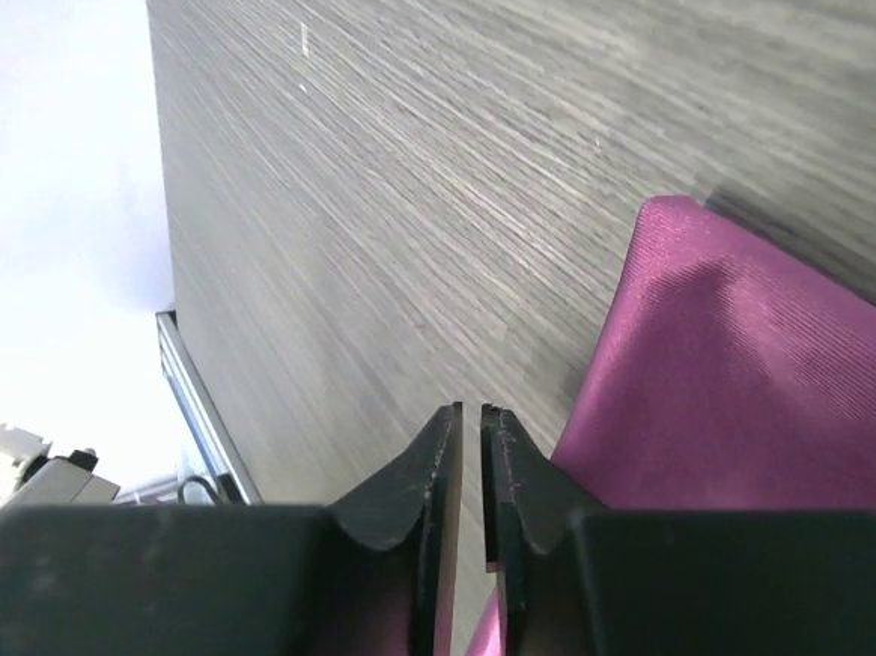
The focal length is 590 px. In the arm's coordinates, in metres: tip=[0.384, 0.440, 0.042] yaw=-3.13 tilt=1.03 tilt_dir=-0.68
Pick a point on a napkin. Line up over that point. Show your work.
Napkin: pixel (768, 393)
Going straight down, the gripper lands at: (536, 398)
Offset right in the picture: about 0.065 m
Offset up in the picture: about 0.022 m
Picture right, in the arm's axes = (cos(yaw), sin(yaw)) = (cos(-3.13), sin(-3.13)) = (-1.000, -0.012)
Picture up, in the arm's axes = (-sin(yaw), cos(yaw)) = (0.012, -1.000)
Move = offset right * picture right + offset up * picture up = 0.065 * (-1.000, -0.012) + 0.022 * (0.012, -1.000) = (-0.065, -0.023) m
New position = tip + move = (0.384, 0.440) + (-0.065, -0.023) = (0.319, 0.417) m
Length of the move = sqrt((-0.065)^2 + (-0.023)^2) = 0.069 m
Already lined up (within 0.02 m)? 0.069 >= 0.02, so no
